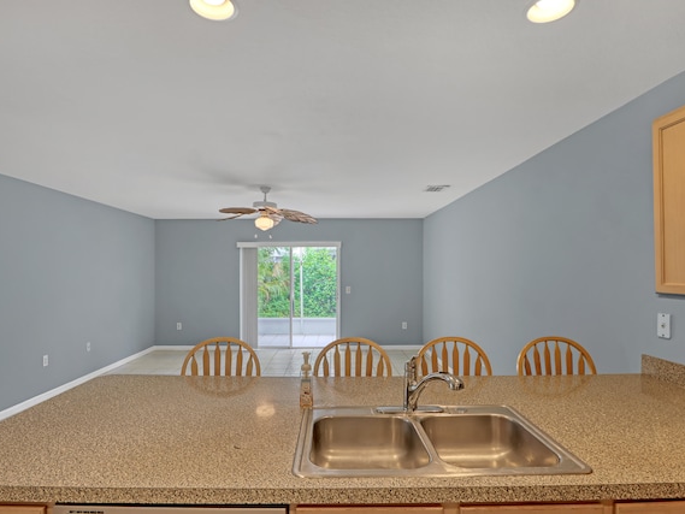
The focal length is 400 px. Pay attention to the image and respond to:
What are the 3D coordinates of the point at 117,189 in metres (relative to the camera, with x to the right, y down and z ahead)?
(-2.68, -0.80, 4.63)

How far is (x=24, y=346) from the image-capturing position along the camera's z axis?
13.6ft

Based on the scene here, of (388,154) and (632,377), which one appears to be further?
(388,154)

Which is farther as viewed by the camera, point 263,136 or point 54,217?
point 54,217

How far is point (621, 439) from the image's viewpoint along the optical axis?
4.19ft

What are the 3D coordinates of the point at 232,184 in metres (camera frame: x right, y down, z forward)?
(-1.22, -0.80, 4.36)

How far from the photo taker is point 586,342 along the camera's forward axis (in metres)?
2.74

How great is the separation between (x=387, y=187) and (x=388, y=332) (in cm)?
356

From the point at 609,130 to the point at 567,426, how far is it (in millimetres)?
1999

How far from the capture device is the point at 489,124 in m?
2.67

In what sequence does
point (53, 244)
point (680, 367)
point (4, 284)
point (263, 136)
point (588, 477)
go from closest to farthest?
point (588, 477), point (680, 367), point (263, 136), point (4, 284), point (53, 244)

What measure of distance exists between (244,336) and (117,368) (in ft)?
7.11

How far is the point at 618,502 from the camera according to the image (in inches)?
41.5

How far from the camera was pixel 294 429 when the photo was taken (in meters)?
1.36

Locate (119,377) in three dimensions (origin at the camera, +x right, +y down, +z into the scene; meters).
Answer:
(-1.16, 0.63, 2.03)

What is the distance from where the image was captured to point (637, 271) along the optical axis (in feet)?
7.56

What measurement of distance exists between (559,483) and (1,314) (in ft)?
15.9

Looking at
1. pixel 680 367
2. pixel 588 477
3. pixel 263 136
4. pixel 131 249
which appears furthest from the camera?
pixel 131 249

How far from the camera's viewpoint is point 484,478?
3.48 ft

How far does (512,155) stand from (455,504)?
306 cm

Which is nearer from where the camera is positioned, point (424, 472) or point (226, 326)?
point (424, 472)

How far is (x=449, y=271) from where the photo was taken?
19.2ft

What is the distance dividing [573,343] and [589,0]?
1667mm
